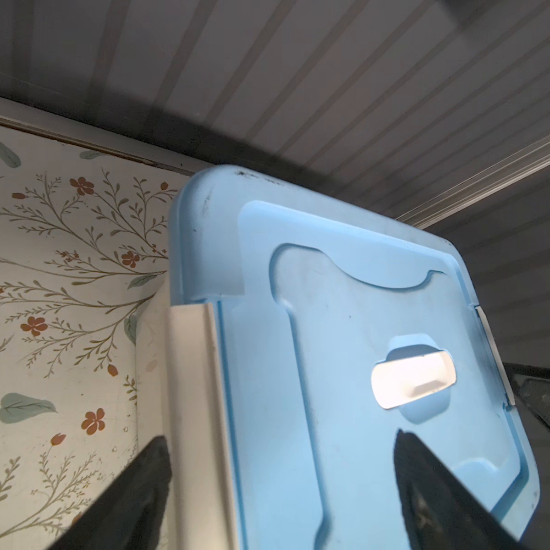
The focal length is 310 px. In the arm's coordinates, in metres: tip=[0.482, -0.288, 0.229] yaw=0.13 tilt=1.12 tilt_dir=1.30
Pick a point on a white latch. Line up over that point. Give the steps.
White latch: at (196, 418)
Where the gripper would land: (231, 455)
Error right in the image ≈ -0.013 m
Error up in the image ≈ 0.012 m
Image right, in the arm's axes = (cos(yaw), sin(yaw)) = (cos(0.13), sin(0.13)) = (0.992, 0.130)
Image up, in the arm's axes = (-sin(yaw), cos(yaw)) = (-0.130, 0.992)
Move = error right × image right + error up × image up = -0.013 × (0.992, 0.130) + 0.012 × (-0.130, 0.992) = (-0.014, 0.010) m
Goal = tip + move = (0.482, -0.288) + (-0.014, 0.010) = (0.468, -0.278) m
Distance to move = √((-0.014)² + 0.010²) = 0.017 m
Lined up before moving (within 0.02 m)? 0.017 < 0.02, so yes
